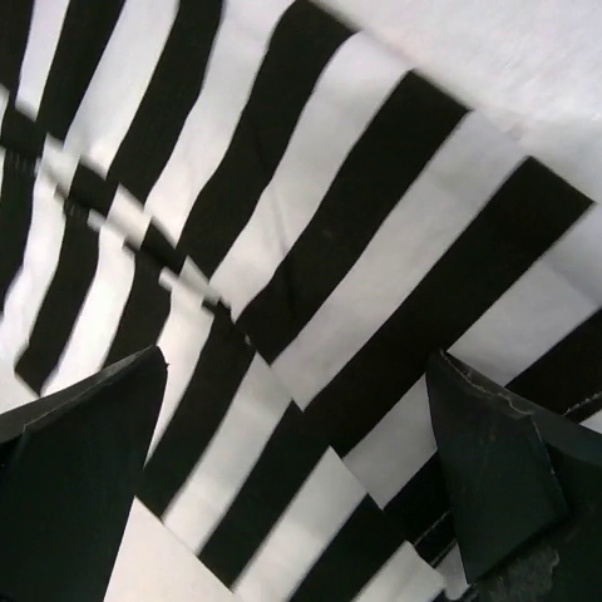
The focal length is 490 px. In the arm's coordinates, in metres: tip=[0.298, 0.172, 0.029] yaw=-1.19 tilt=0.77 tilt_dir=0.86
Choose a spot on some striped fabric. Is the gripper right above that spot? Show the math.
Striped fabric: at (230, 184)
Where the gripper would land: (316, 348)
Offset right in the image ≈ -0.031 m
Offset up in the image ≈ 0.053 m
Image right, in the arm's axes = (cos(yaw), sin(yaw)) = (cos(-1.19), sin(-1.19)) = (0.372, -0.928)
Image up, in the arm's axes = (-sin(yaw), cos(yaw)) = (0.928, 0.372)
Move = offset right × image right + offset up × image up = -0.031 × (0.372, -0.928) + 0.053 × (0.928, 0.372) = (0.038, 0.048) m
Target = tip + move = (0.298, 0.172) + (0.038, 0.048) = (0.336, 0.220) m
Length of the move = √(0.038² + 0.048²) = 0.061 m
Lined up (within 0.02 m)? 0.061 ≥ 0.02, so no
